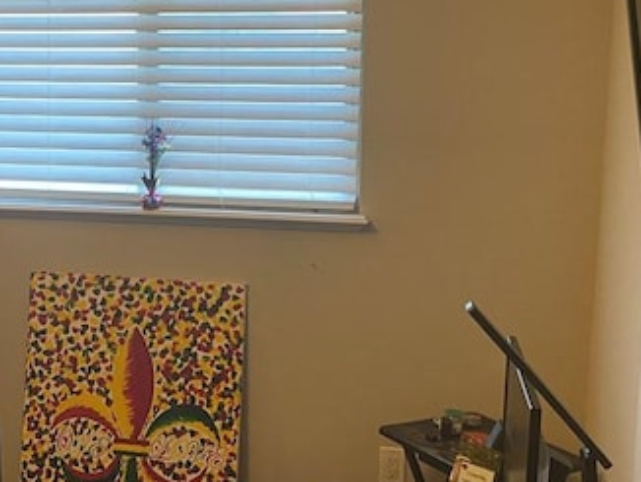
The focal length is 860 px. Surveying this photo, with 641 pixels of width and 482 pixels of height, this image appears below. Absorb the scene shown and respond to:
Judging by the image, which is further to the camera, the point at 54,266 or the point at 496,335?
the point at 54,266

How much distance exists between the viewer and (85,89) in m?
2.91

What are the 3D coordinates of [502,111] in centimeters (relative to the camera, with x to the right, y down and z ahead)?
(56, -40, 275)

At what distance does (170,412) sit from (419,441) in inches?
33.4

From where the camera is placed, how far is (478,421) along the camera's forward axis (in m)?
2.74

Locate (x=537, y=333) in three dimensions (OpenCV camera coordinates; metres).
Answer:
(0.67, 0.29, 2.83)

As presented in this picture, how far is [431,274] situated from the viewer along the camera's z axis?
9.33ft

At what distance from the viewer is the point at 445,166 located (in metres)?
2.79

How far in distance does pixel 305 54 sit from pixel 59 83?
870mm

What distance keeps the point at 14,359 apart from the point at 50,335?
204 millimetres

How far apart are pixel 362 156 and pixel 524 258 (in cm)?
59

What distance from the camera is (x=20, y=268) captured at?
9.81 ft

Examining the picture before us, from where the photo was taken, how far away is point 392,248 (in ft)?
9.34

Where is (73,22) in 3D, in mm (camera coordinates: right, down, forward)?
(-854, -758, 2883)

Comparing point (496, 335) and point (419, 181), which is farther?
point (419, 181)

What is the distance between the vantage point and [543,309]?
9.25ft

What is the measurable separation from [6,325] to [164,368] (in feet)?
2.06

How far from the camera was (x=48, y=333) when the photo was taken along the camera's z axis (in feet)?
9.68

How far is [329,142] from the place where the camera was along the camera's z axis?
2849mm

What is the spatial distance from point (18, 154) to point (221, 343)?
1.00 metres
